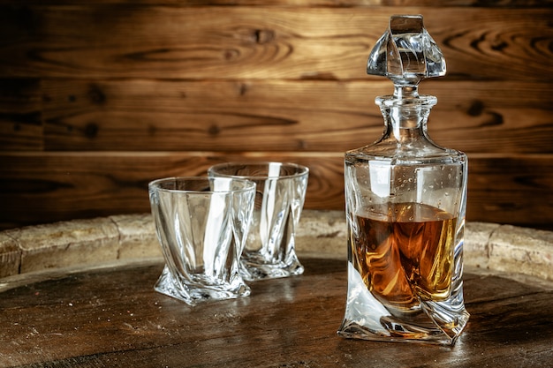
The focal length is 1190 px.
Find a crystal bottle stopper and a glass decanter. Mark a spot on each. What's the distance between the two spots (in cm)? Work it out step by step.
Crystal bottle stopper: at (406, 55), depth: about 88.1 cm
Glass decanter: at (406, 208), depth: about 87.9 cm
Offset in the image plane: about 11.4 cm
Depth offset = 88.1 - 87.9 = 0.2 cm
Total distance = sqrt(offset in the image plane^2 + depth offset^2) = sqrt(11.4^2 + 0.2^2) = 11.4 cm
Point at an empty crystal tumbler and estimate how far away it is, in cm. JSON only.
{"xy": [201, 236], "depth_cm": 96.4}
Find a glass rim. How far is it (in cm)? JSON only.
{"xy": [200, 179], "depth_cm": 103.3}
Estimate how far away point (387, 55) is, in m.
0.888
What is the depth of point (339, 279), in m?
1.053
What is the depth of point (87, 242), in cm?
113.8
